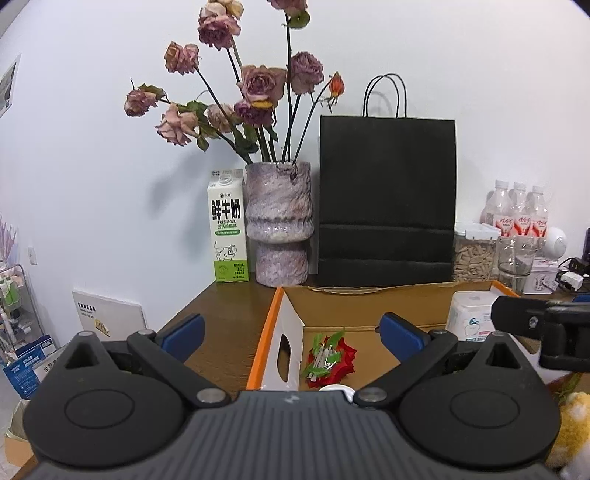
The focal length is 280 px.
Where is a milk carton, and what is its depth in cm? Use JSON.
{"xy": [227, 229], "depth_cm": 55.3}
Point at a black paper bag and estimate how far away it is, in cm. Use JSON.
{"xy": [387, 199], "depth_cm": 47.0}
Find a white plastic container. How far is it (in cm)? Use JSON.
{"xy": [468, 312], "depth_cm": 26.1}
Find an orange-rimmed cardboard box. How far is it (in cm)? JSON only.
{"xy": [264, 340], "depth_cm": 24.6}
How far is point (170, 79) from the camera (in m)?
0.585
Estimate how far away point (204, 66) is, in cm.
56.0
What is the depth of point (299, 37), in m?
0.503
